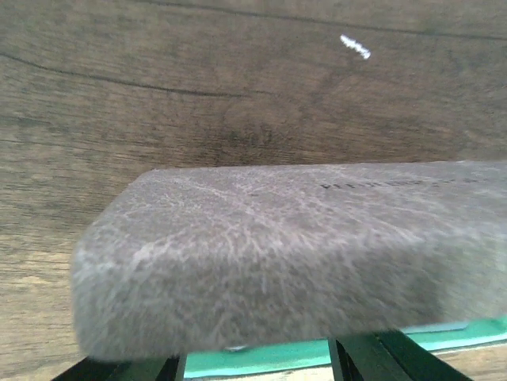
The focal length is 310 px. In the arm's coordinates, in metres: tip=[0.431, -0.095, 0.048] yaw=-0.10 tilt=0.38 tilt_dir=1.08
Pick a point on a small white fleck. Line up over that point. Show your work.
Small white fleck: pixel (349, 43)
Where the gripper would land: (244, 267)
Error right in the image ≈ 0.045 m
Error up in the image ≈ 0.094 m
Image right, in the arm's axes = (cos(yaw), sin(yaw)) = (cos(-0.10), sin(-0.10)) = (0.995, -0.100)
Image up, in the arm's axes = (-sin(yaw), cos(yaw)) = (0.100, 0.995)
Move = error right * image right + error up * image up = 0.045 * (0.995, -0.100) + 0.094 * (0.100, 0.995) = (0.054, 0.089) m
New position = tip + move = (0.431, -0.095) + (0.054, 0.089) = (0.485, -0.006) m
Length of the move = sqrt(0.054^2 + 0.089^2) = 0.104 m
Already lined up (within 0.02 m)? 0.104 >= 0.02, so no
